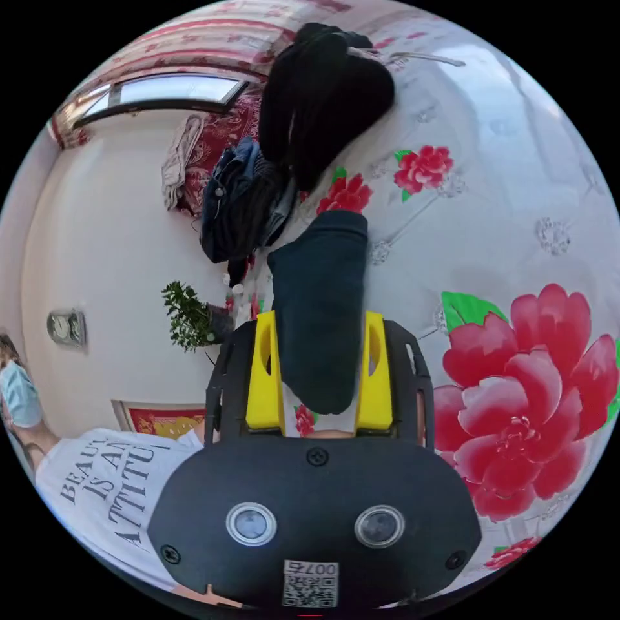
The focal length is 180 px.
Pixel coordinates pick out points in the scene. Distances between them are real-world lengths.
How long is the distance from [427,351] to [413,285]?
0.07 metres

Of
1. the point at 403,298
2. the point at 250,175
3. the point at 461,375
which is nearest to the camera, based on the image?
the point at 461,375

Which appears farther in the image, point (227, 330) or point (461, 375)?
point (227, 330)

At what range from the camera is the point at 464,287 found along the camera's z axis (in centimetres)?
13.8

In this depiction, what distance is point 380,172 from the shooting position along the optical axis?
0.744 ft

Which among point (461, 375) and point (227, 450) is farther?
point (461, 375)

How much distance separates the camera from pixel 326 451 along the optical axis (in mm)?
45

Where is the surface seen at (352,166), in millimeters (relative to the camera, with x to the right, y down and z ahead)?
(85, -297, 282)

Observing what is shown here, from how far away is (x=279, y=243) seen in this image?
0.57m

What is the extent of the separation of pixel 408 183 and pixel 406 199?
0.03 m

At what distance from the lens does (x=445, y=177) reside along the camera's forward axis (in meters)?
0.14

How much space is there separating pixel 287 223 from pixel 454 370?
0.57 m

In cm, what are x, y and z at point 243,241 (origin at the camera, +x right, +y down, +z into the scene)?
(-24.0, -26.8, 59.5)

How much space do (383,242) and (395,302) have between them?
0.09m

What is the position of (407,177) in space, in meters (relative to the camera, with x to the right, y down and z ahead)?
(0.136, -0.192, 0.187)

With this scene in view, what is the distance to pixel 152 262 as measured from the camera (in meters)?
1.09

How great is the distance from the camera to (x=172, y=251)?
117.7 cm

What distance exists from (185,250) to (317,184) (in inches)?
53.30

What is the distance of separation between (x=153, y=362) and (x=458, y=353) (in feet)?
5.95

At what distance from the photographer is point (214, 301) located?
1411 mm

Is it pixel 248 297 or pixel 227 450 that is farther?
pixel 248 297

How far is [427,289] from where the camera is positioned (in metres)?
0.17

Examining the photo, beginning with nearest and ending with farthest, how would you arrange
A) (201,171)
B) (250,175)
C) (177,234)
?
(250,175), (201,171), (177,234)
